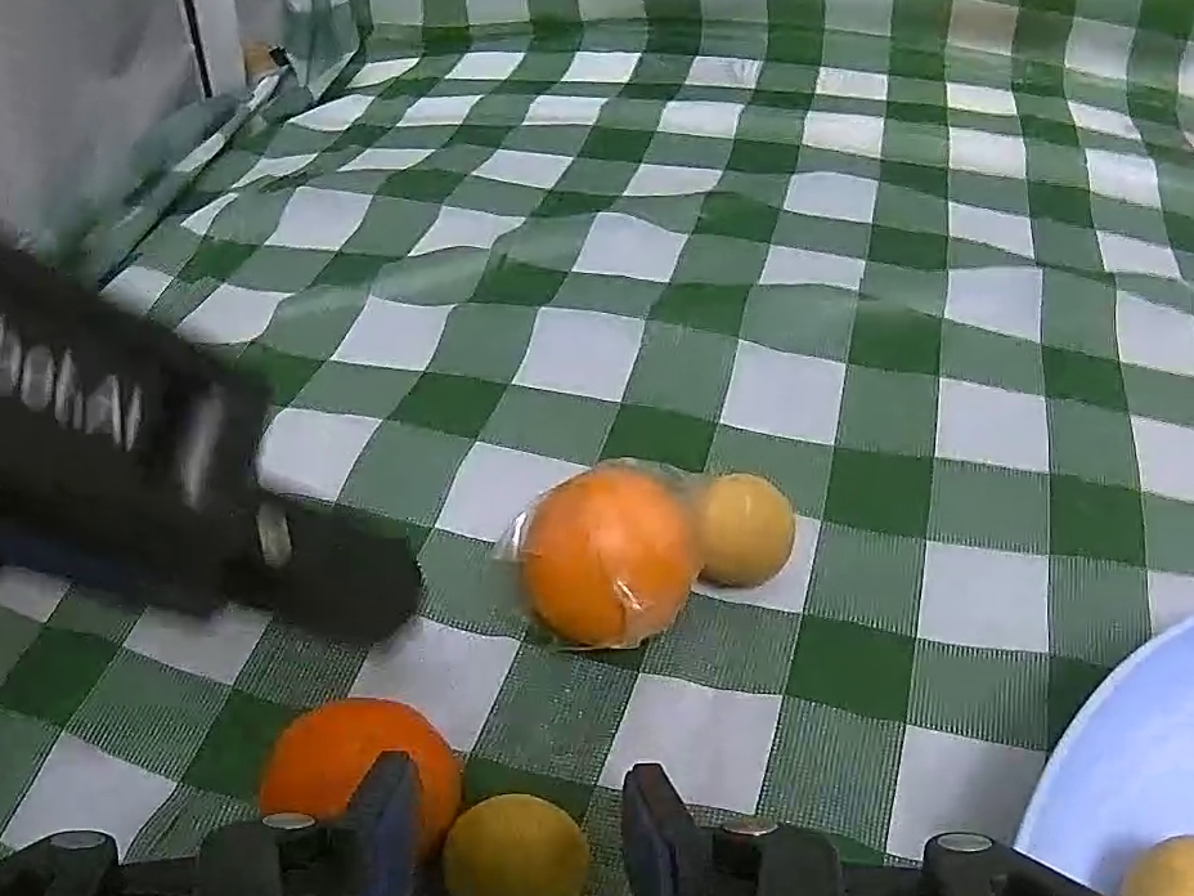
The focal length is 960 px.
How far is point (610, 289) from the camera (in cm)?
30.6
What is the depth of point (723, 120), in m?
0.383
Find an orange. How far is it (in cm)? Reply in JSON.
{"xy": [611, 550], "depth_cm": 20.1}
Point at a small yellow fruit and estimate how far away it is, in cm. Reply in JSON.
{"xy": [1190, 887], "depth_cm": 13.6}
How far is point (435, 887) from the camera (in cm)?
18.2
